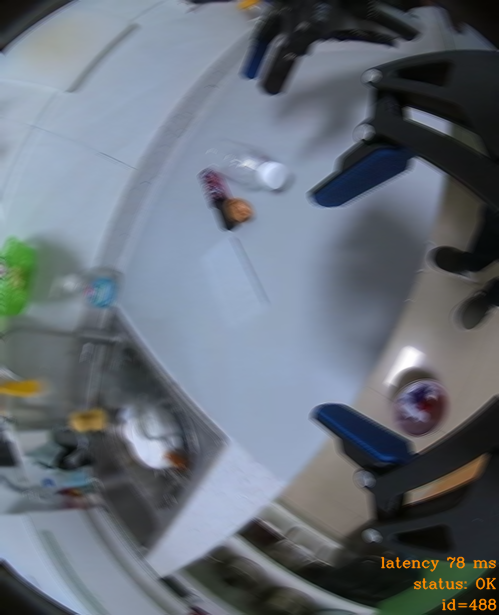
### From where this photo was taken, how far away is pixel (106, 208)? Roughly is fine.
Roughly 416 mm.

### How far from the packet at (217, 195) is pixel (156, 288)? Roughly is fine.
Roughly 188 mm.

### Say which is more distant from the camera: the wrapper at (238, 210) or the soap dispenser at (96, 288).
The more distant is the soap dispenser.

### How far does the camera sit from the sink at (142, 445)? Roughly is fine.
Roughly 401 mm from the viewpoint.

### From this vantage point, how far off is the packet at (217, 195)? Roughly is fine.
That's 298 mm.

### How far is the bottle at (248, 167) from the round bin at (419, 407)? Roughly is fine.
I'd say 968 mm.

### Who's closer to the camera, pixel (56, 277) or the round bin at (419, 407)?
Going with pixel (56, 277).

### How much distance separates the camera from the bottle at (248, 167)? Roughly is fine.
302 mm.

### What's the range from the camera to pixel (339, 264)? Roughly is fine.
Close to 215 mm.

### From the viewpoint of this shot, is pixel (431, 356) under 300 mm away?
nope

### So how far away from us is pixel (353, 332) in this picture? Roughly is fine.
199 mm.

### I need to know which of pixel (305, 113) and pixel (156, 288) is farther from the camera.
The farther one is pixel (156, 288).

